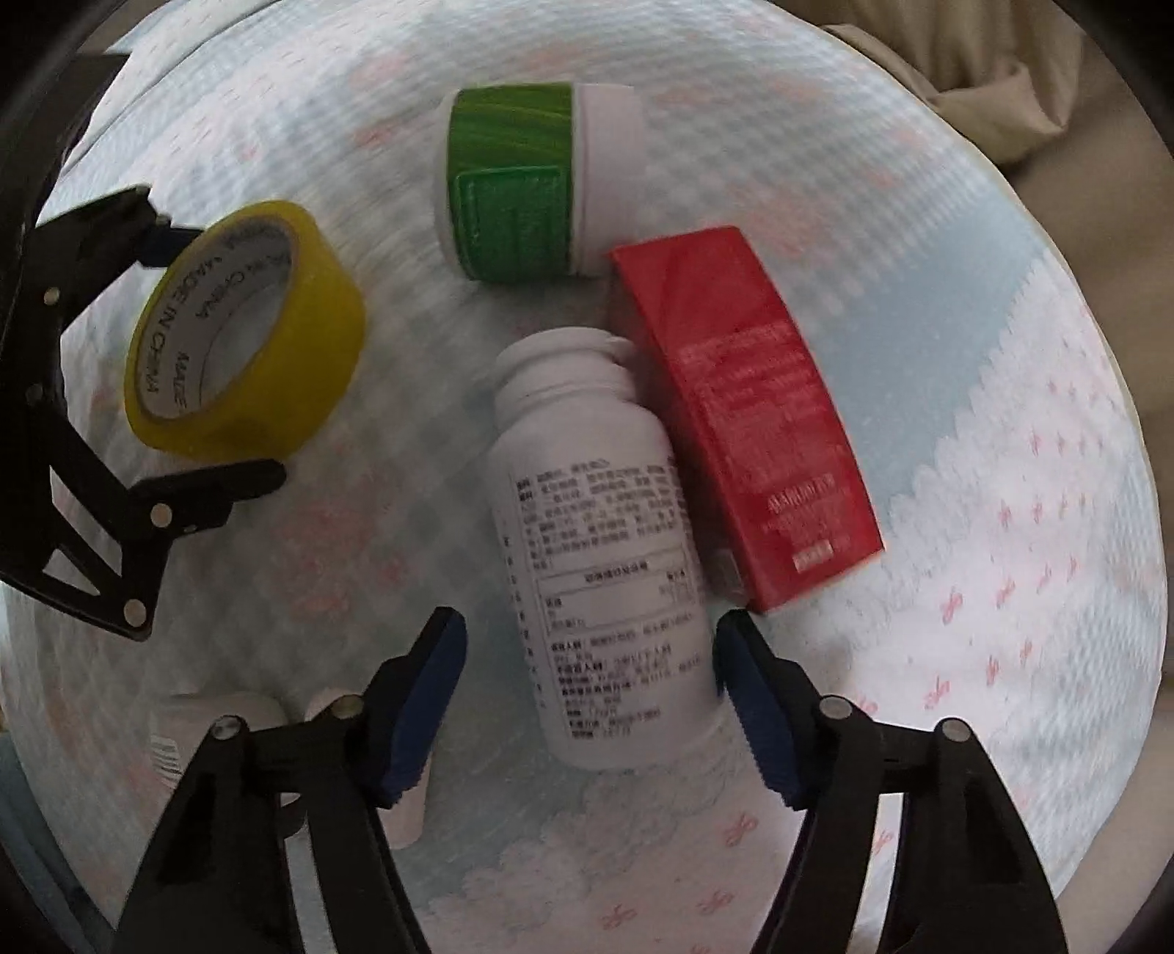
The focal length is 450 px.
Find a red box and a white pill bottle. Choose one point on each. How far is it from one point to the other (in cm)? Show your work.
Red box: pixel (772, 481), depth ≈ 9.0 cm
White pill bottle: pixel (585, 488), depth ≈ 9.1 cm
Gap in the image plane ≈ 4.0 cm
Depth gap = 9.1 - 9.0 = 0.1 cm
Distance = sqrt(gap in the image plane^2 + depth gap^2) = sqrt(4.0^2 + 0.1^2) = 4.0 cm
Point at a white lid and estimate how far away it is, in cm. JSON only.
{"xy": [609, 117], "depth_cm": 8.2}
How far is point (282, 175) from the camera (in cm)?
14.2
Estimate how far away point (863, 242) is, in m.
0.142
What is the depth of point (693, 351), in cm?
9.3
